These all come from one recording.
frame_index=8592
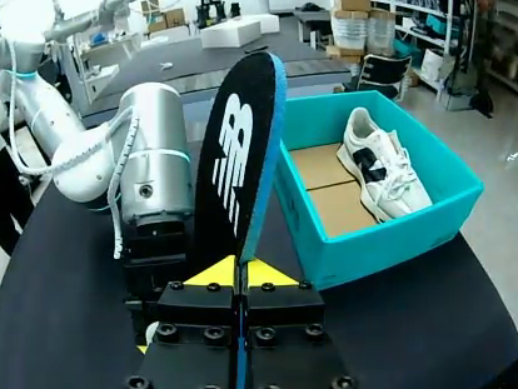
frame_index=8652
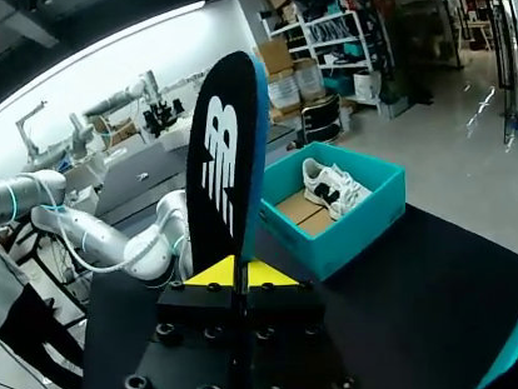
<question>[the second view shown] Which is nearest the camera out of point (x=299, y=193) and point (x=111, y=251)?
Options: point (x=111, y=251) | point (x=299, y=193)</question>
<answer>point (x=111, y=251)</answer>
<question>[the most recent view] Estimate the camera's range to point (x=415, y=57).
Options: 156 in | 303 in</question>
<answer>156 in</answer>
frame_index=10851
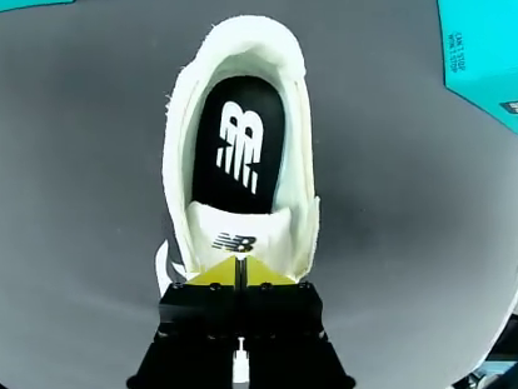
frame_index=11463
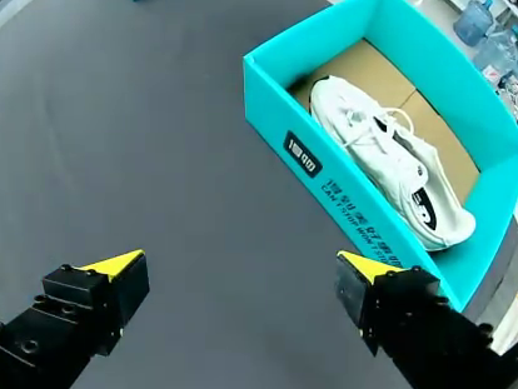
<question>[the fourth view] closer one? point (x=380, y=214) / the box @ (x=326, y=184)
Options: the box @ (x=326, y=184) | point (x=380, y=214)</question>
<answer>point (x=380, y=214)</answer>
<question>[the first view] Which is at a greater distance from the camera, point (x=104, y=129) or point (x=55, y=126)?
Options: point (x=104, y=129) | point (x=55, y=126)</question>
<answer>point (x=55, y=126)</answer>
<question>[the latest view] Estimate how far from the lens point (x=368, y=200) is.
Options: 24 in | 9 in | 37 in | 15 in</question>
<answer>9 in</answer>
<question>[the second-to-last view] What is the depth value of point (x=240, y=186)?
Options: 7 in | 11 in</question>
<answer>7 in</answer>
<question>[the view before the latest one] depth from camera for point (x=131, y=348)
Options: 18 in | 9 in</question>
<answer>9 in</answer>
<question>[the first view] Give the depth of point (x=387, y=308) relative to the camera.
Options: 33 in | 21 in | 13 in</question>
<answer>13 in</answer>
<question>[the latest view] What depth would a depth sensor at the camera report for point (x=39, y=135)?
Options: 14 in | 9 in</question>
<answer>14 in</answer>
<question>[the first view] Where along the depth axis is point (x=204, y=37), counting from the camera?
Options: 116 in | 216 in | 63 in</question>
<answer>63 in</answer>
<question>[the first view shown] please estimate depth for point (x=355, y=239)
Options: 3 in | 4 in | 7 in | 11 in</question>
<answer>11 in</answer>
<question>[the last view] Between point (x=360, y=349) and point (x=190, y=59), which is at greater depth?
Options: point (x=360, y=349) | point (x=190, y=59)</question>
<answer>point (x=190, y=59)</answer>
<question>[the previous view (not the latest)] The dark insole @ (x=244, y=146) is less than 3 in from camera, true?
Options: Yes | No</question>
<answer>No</answer>
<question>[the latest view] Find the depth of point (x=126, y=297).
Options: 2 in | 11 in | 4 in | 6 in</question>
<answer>4 in</answer>
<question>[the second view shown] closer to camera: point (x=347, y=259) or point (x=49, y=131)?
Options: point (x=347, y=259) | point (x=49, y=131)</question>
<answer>point (x=347, y=259)</answer>
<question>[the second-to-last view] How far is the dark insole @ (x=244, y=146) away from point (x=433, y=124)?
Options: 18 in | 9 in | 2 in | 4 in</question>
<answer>9 in</answer>
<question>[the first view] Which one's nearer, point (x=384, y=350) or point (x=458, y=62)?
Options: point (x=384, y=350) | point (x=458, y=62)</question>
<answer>point (x=384, y=350)</answer>
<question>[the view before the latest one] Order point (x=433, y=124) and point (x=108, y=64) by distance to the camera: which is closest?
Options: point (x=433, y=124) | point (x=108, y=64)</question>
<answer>point (x=108, y=64)</answer>
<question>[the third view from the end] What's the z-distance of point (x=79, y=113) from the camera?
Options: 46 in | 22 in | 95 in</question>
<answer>46 in</answer>
